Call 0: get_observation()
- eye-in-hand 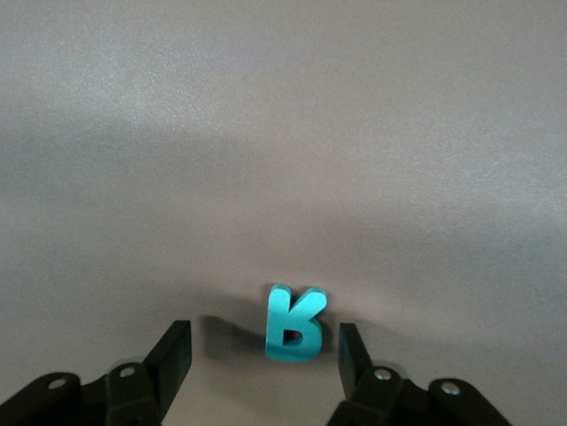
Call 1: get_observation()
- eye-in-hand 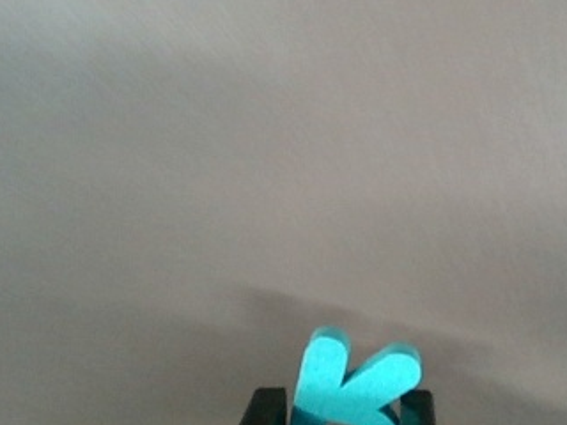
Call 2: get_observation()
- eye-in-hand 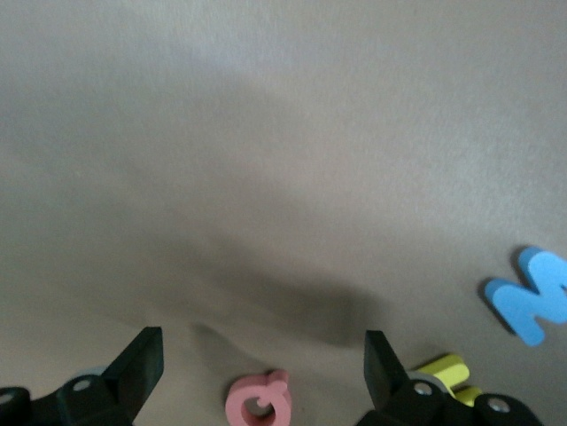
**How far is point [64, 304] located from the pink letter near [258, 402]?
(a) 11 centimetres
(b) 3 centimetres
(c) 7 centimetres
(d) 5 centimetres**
a

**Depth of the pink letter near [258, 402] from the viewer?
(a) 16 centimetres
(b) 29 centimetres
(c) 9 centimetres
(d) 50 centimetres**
a

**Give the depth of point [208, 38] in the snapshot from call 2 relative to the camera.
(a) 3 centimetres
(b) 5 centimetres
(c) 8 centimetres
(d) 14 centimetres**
d

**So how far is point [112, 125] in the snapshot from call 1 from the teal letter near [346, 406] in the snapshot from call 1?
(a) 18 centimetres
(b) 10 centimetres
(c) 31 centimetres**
b

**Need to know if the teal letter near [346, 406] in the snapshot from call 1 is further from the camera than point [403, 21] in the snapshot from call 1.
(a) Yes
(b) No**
b

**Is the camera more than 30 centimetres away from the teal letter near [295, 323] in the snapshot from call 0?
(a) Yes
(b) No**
b

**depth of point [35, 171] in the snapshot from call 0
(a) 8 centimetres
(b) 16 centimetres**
b

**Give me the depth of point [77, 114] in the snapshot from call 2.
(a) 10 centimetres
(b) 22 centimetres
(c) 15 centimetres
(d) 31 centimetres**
c

